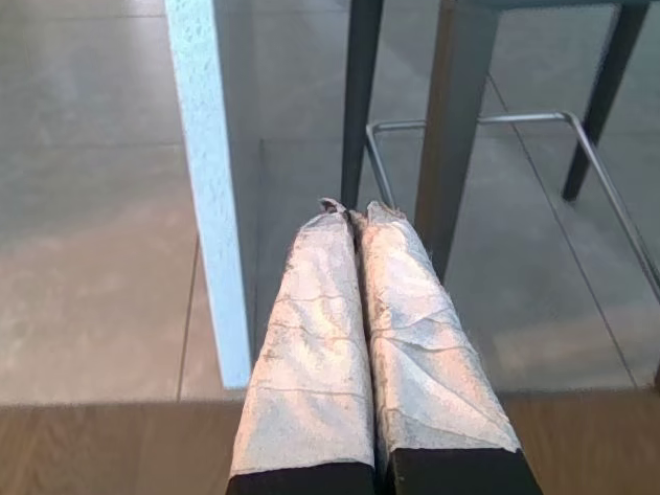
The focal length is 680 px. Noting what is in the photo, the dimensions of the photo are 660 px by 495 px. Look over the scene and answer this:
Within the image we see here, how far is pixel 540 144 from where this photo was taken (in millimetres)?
1316

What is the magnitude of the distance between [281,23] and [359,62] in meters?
0.83

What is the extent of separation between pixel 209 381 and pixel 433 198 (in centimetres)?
42.3

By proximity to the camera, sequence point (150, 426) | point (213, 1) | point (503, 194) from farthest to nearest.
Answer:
point (503, 194) → point (150, 426) → point (213, 1)

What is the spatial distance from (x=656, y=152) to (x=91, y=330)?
1065 millimetres

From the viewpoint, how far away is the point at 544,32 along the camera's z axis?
1661 millimetres

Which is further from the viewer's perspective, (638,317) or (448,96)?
(638,317)

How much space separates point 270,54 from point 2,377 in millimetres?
1003

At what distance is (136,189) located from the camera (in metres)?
1.19

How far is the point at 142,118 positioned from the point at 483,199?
700 millimetres

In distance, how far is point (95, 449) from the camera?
31.64 inches

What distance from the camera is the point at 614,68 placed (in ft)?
3.33

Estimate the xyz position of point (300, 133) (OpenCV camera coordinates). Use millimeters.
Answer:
(-59, -226, 1344)

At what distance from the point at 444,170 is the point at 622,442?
0.47 meters

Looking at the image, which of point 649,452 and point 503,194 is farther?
point 503,194

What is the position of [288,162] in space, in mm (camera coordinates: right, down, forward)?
(-79, -159, 1270)

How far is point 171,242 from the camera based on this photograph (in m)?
1.09

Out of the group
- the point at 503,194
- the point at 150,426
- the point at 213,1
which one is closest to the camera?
the point at 213,1

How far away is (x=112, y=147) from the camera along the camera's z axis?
1291 mm

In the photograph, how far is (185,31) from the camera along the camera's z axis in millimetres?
538

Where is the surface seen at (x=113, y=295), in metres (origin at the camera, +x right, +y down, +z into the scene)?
(-0.326, 0.072, 0.995)

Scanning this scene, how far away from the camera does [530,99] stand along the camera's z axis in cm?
143.6

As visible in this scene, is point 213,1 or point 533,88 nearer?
point 213,1
